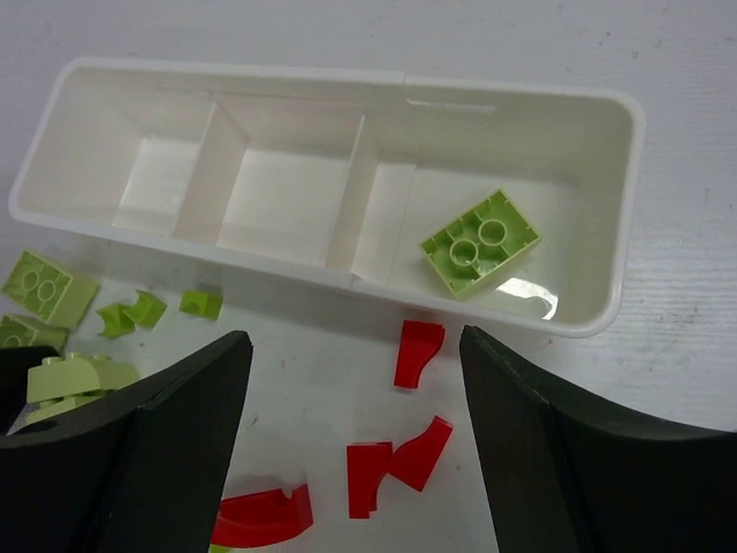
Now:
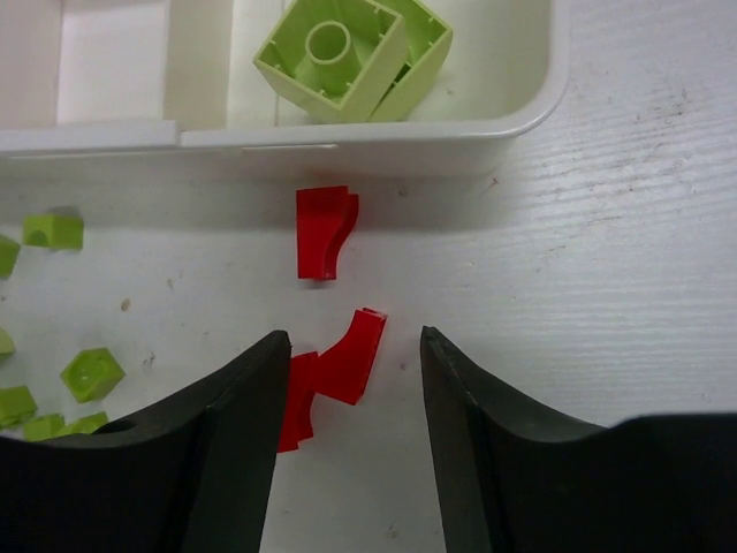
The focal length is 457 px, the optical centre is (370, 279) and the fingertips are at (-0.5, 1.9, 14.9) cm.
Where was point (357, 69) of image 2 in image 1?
[474, 275]
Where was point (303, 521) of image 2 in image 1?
out of view
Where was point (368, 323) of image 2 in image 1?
[439, 431]
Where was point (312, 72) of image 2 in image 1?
[444, 262]
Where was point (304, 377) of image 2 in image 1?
[378, 461]
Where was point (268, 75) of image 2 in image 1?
[424, 259]
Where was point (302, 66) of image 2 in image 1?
[438, 255]
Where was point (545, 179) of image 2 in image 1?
[587, 348]
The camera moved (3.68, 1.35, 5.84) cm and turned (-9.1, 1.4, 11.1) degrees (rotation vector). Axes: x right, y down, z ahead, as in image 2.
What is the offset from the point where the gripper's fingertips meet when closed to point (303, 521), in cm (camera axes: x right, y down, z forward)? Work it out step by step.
In image 1: out of view, so can't triangulate
Depth by eye ≈ 17.4 cm
Right of the camera = (x − centre x) × depth / focal length = (303 − 370) × 17.4 / 457 = -2.6 cm
Down from the camera = (y − centre y) × depth / focal length = (521 − 279) × 17.4 / 457 = 9.2 cm
From the fingertips = (right, down, depth) − fingertips = (-2.6, 9.2, 17.4) − (-0.5, 1.9, 14.9) = (-2.1, 7.3, 2.5) cm
Would the fingertips close on that exact spot? no
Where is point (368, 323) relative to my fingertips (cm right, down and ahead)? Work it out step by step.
In image 1: (439, 431)
Lens distortion: small
Without the rotation = (439, 431) rotated by (9.1, -1.4, -11.1) degrees = (445, 340)
Disparity in x = 445 − 368 = 77 px
Pixels from centre = 445 − 370 = 75 px
Depth = (focal length × move right − pixels from centre × move ahead) / disparity = (457 × 3.68 − 75 × 5.84) / 77 = (1681.76 − 438) / 77 = 1243.76 / 77 = 16.2 cm
Right of the camera = (x − centre x) × depth / focal length = (368 − 370) × 16.2 / 457 = -0.1 cm
Down from the camera = (y − centre y) × depth / focal length = (323 − 279) × 16.2 / 457 = 1.6 cm
From the fingertips = (right, down, depth) − fingertips = (-0.1, 1.6, 16.2) − (-0.5, 1.9, 14.9) = (0.4, -0.3, 1.3) cm
Would the fingertips close on that exact spot? maybe
